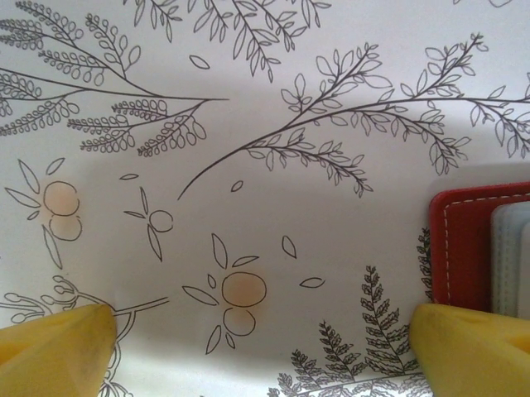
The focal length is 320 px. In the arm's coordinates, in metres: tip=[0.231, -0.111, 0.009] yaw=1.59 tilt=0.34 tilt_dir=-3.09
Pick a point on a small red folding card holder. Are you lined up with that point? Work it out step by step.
Small red folding card holder: at (459, 212)
Spot straight below the gripper: (274, 316)
Offset right in the picture ≈ 0.049 m
Offset up in the picture ≈ 0.030 m
Picture right, in the arm's axes = (cos(yaw), sin(yaw)) = (cos(1.59), sin(1.59)) = (-0.019, 1.000)
Picture up, in the arm's axes = (-sin(yaw), cos(yaw)) = (-1.000, -0.019)
Move = offset right × picture right + offset up × picture up = 0.049 × (-0.019, 1.000) + 0.030 × (-1.000, -0.019) = (-0.031, 0.048) m
New position = tip + move = (0.231, -0.111) + (-0.031, 0.048) = (0.200, -0.063) m
Distance to move = √((-0.031)² + 0.048²) = 0.057 m
Lined up (within 0.02 m)? 0.057 ≥ 0.02, so no
